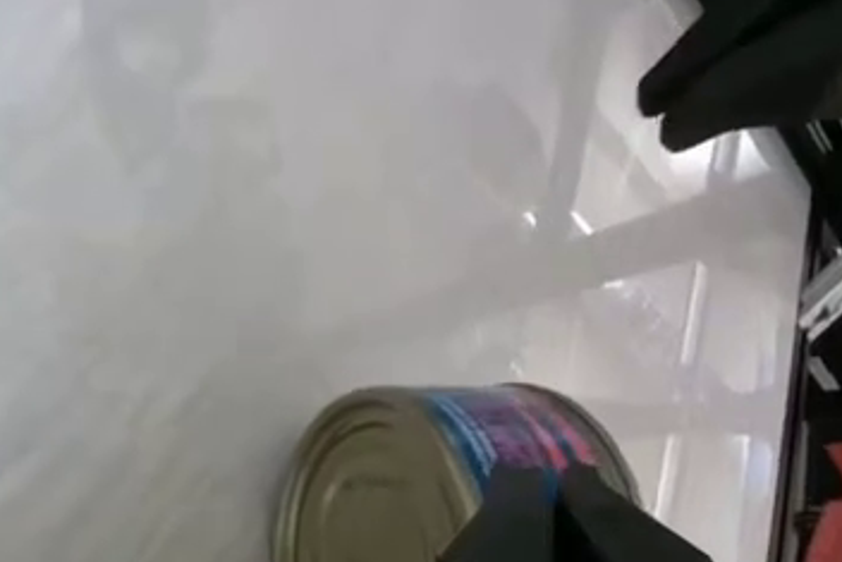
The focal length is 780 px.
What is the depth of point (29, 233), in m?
0.164
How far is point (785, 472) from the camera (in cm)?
40.7
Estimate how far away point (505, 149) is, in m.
0.285
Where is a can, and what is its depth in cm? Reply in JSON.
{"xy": [405, 446], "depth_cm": 15.6}
